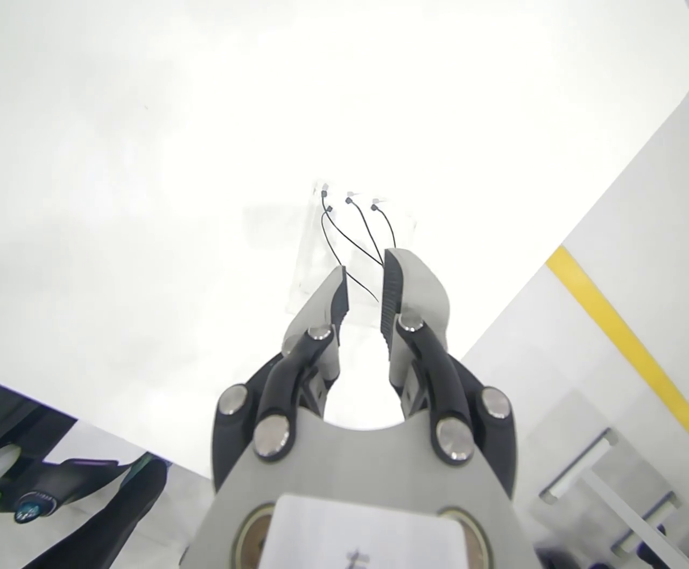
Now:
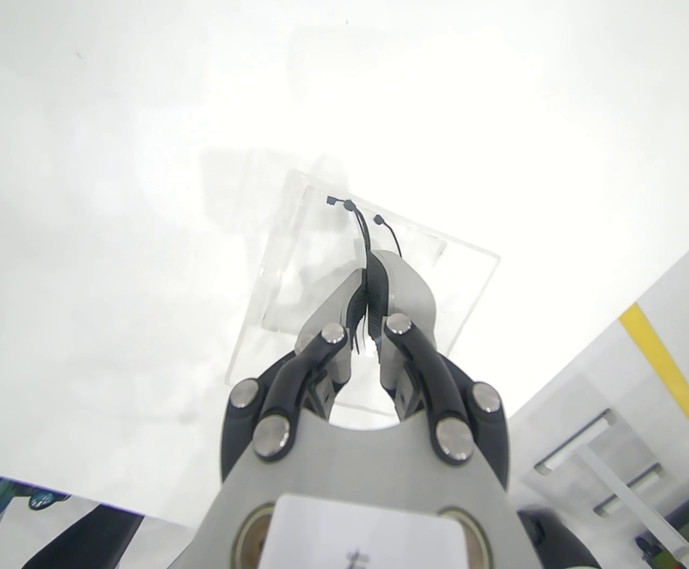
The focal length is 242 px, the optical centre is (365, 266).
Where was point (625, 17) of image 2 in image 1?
[483, 74]
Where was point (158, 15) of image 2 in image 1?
[191, 79]
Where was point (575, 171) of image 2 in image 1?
[465, 171]
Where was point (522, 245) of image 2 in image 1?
[436, 222]
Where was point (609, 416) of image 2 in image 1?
[610, 436]
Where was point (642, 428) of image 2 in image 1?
[647, 449]
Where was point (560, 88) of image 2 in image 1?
[444, 118]
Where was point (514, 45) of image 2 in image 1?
[410, 94]
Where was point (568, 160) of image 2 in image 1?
[459, 164]
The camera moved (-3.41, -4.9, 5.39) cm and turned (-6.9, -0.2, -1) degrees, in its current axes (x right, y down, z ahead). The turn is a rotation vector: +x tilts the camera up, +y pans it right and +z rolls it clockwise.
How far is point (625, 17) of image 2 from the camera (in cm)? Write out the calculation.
Match in image 1: (483, 74)
Lens distortion: too large to triangulate
Depth by eye: about 12.1 cm
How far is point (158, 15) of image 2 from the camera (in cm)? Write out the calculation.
Match in image 1: (191, 79)
Lens distortion: small
Corrected for the turn = (191, 79) rotated by (6.9, 0.2, 1) degrees = (177, 25)
Shift in x = 177 - 158 = 19 px
Pixels from centre = 177 - 365 = -188 px
Depth = (focal length * move right - pixels from centre * move ahead) / shift = (242 * (-3.41) - (-188) * 5.39) / 19 = (-825.22 - (-1013.32)) / 19 = 188.1 / 19 = 9.9 cm
